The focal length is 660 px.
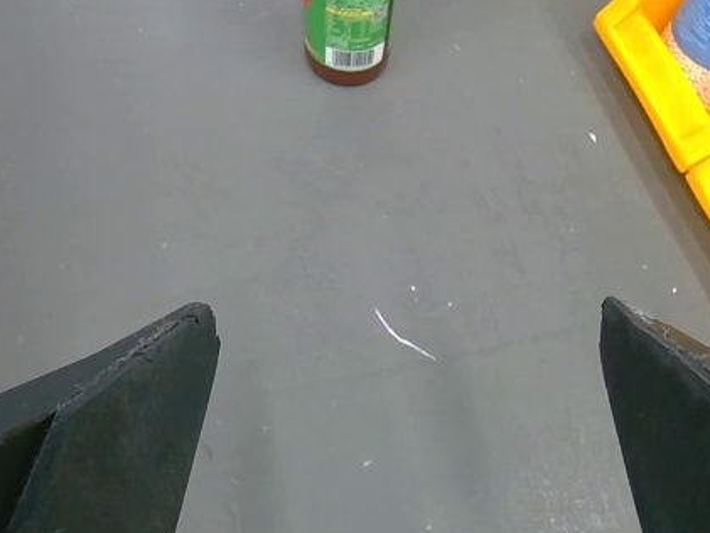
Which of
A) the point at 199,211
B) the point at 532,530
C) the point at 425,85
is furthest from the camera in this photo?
the point at 425,85

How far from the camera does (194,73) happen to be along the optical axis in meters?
0.404

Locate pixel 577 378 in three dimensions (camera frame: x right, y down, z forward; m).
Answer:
(0.116, 0.058, 0.338)

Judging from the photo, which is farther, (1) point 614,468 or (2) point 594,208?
(2) point 594,208

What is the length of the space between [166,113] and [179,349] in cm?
29.2

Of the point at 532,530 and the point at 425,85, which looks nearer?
the point at 532,530

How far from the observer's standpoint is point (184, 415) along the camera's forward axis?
0.133 m

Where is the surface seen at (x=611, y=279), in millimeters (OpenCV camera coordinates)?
(144, 7, 362)

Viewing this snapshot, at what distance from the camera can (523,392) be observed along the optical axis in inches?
13.16

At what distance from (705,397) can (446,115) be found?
328 mm

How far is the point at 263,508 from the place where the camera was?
1.010 ft

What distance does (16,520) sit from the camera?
80 mm

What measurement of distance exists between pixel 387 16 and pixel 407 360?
0.189 m

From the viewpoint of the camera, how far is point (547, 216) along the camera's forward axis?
375 millimetres

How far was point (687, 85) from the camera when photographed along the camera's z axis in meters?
0.364

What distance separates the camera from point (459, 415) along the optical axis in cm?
32.8

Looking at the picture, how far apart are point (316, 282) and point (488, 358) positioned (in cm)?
9.8

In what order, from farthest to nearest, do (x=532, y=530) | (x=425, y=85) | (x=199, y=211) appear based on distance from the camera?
1. (x=425, y=85)
2. (x=199, y=211)
3. (x=532, y=530)

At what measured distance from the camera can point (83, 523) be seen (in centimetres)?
9.5

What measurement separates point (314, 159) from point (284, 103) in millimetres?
43

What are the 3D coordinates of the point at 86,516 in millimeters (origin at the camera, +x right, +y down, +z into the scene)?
(-37, 35, 96)

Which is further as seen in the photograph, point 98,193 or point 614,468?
point 98,193

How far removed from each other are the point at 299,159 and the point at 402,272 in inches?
3.57
